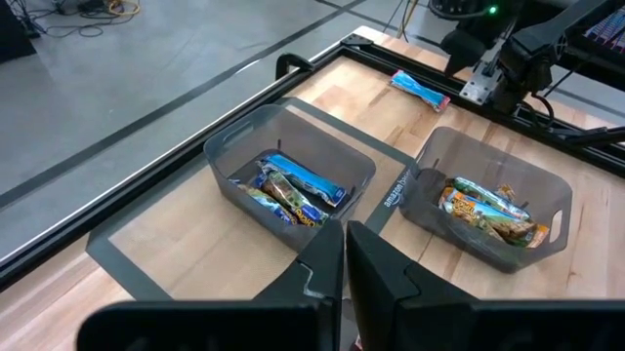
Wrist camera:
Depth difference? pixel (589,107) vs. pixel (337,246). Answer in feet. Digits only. 6.8
